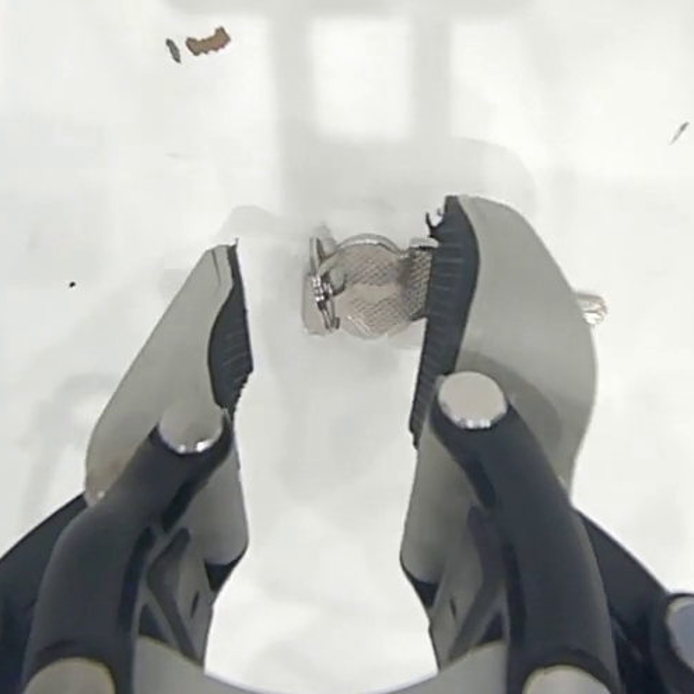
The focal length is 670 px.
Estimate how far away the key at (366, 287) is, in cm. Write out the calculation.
True size ≈ 2.3 cm
Edge pixels: (361, 338), (372, 234)
Size in pixels = √((372 − 361)² + (338 − 234)²) = 105 px
Depth = focal length × true size ÷ size in pixels = 670 × 2.3 ÷ 105 = 14.7 cm
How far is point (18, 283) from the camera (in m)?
0.151
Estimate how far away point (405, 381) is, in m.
0.154
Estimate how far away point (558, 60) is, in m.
0.121
